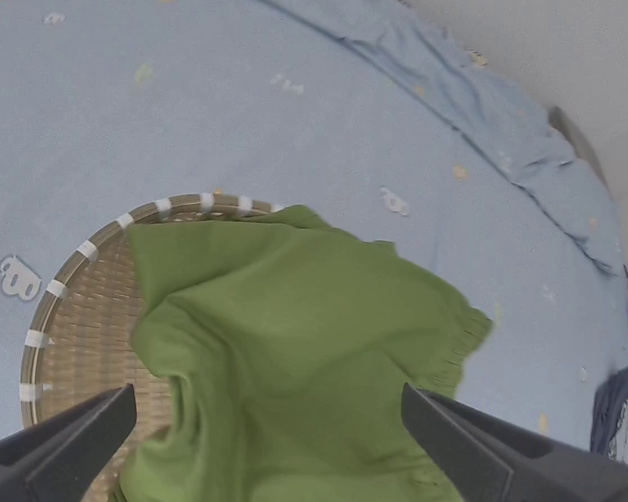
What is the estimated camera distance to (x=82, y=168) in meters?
0.23

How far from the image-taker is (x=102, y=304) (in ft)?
0.48

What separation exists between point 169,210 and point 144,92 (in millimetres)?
241

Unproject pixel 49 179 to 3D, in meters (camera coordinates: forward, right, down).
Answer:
(0.216, -0.265, -0.075)

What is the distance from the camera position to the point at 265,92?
1.216ft

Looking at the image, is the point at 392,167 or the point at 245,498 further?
the point at 392,167

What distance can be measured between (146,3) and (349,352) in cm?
61.0

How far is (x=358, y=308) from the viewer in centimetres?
19.1

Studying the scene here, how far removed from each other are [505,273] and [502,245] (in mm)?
52

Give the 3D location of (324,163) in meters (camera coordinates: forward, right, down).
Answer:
(0.363, 0.015, -0.111)

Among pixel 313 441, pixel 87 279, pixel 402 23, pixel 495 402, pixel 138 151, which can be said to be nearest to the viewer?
pixel 87 279

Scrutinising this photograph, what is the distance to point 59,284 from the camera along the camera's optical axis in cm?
11.9

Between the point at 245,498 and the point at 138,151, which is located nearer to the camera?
the point at 245,498

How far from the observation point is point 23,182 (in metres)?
0.20

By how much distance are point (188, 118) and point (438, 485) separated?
0.42 meters

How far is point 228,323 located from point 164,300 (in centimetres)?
4.3

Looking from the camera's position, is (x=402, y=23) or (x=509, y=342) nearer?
(x=509, y=342)

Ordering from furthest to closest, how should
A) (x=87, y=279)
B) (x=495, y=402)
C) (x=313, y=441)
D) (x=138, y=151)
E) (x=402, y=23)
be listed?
(x=402, y=23), (x=495, y=402), (x=138, y=151), (x=313, y=441), (x=87, y=279)

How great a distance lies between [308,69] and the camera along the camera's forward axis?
428mm

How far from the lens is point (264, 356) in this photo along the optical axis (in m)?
0.18

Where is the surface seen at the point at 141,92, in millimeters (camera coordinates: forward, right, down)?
(293, -209, -200)

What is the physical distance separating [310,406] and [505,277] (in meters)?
0.42

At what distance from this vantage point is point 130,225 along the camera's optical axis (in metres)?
0.15
